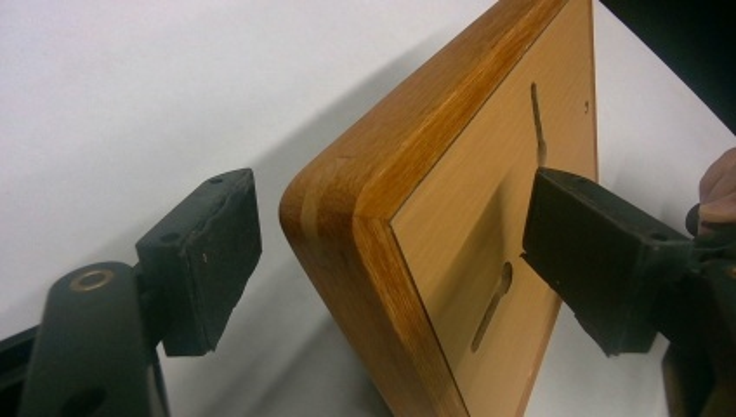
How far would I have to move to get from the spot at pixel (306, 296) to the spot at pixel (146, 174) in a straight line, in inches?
2.8 inches
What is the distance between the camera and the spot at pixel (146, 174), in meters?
0.134 meters
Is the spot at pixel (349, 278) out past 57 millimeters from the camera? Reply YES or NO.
YES
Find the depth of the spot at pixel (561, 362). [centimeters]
17.4 centimeters
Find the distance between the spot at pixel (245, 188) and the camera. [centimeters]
9.3 centimeters
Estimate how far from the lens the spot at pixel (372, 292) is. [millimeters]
70 millimeters
